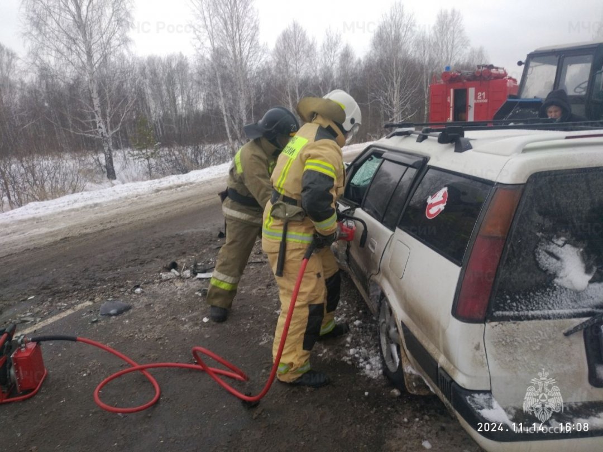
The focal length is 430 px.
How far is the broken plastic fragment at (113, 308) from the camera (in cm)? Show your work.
Edge pixels: (99, 308), (131, 308)
True span ≈ 31.2 cm
Apparent span = 131 − 99 = 32 px
Distance from the camera = focal length × true span ÷ apparent span = 430 × 31.2 ÷ 32 = 419.2 cm
